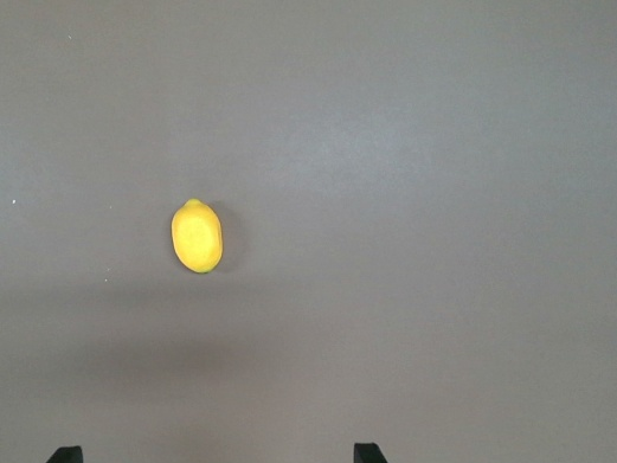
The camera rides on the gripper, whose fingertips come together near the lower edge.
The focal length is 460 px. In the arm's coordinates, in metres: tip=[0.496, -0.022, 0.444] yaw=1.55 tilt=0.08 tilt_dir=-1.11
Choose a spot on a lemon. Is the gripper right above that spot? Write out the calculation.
Lemon: pixel (197, 236)
Going straight down, the gripper lands at: (262, 278)
Offset right in the image ≈ -0.075 m
Offset up in the image ≈ 0.059 m
Image right, in the arm's axes = (cos(yaw), sin(yaw)) = (cos(1.55), sin(1.55)) = (0.021, 1.000)
Image up, in the arm's axes = (-sin(yaw), cos(yaw)) = (-1.000, 0.021)
Move = offset right · image right + offset up · image up = -0.075 · (0.021, 1.000) + 0.059 · (-1.000, 0.021) = (-0.061, -0.074) m
New position = tip + move = (0.496, -0.022) + (-0.061, -0.074) = (0.435, -0.096) m
Length of the move = √((-0.061)² + (-0.074)²) = 0.096 m
Lined up (within 0.02 m)? 0.096 ≥ 0.02, so no
